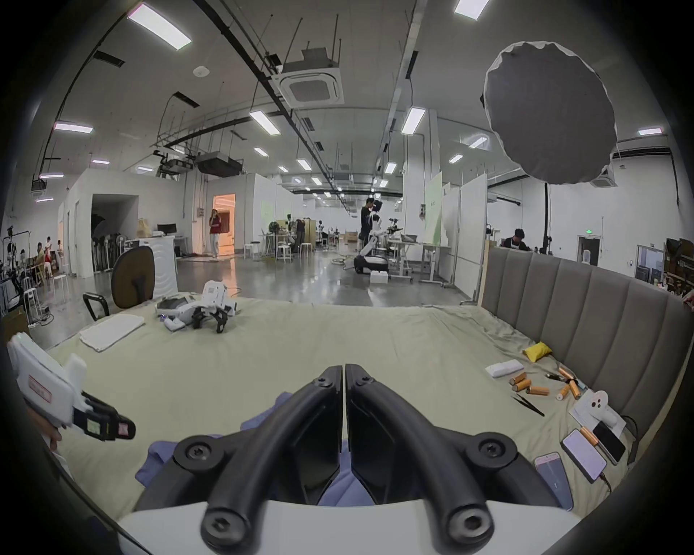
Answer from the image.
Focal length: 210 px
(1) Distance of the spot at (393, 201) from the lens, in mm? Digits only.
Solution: 6922
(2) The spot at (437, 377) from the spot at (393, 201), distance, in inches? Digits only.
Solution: 285.2
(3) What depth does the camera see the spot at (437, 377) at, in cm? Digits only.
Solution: 49.2
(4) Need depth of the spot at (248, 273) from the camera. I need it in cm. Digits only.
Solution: 399.2
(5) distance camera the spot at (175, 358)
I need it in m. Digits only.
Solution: 0.462
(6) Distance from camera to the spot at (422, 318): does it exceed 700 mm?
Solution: Yes.
